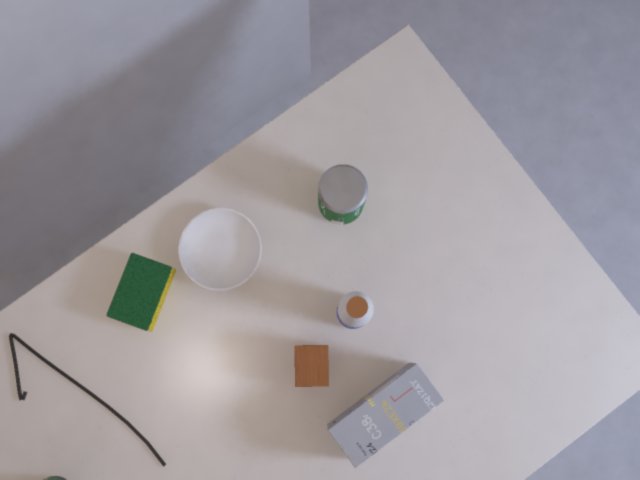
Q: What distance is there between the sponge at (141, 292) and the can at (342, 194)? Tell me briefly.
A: About 34.4cm, straight-line.
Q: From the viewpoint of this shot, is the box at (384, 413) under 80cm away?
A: no
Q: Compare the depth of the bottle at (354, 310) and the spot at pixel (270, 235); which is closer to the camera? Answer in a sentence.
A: The bottle at (354, 310) is closer to the camera.
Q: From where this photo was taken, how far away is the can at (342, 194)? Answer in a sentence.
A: I'd say 111.5cm.
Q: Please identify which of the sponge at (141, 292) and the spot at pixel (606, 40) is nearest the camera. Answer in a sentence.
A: I'd say the sponge at (141, 292).
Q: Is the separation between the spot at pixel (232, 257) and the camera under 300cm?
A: yes
